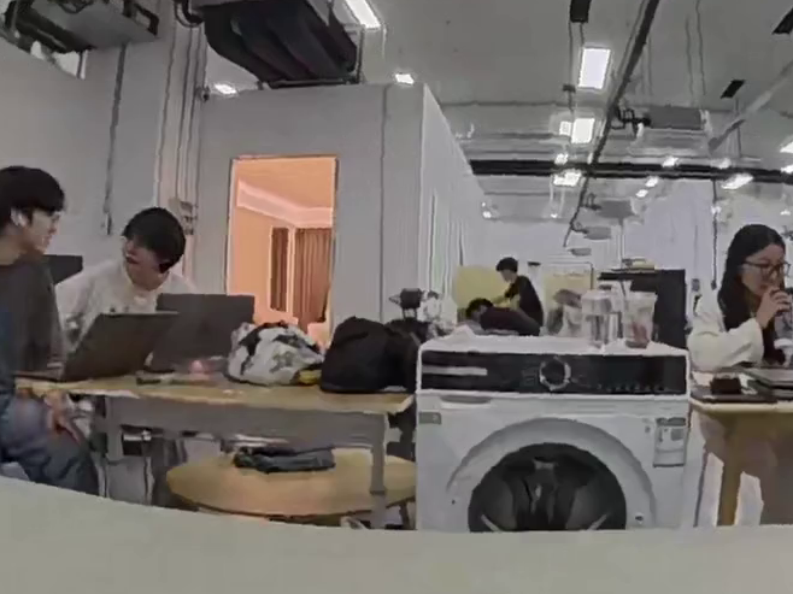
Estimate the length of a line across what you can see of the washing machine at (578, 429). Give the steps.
Physical size ≈ 58.7 cm
Opposite edges: (417, 429), (688, 429)
Size in pixels = 688 − 417 = 271 px
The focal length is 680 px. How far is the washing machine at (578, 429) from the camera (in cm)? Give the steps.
Depth = focal length × physical size ÷ size in pixels = 680 × 58.7 ÷ 271 = 147.3 cm
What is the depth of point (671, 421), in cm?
141.9
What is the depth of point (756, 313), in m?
2.069
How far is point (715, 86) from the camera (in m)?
8.443
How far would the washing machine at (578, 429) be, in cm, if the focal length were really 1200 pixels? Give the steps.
Depth = focal length × physical size ÷ size in pixels = 1200 × 58.7 ÷ 271 = 259.9 cm
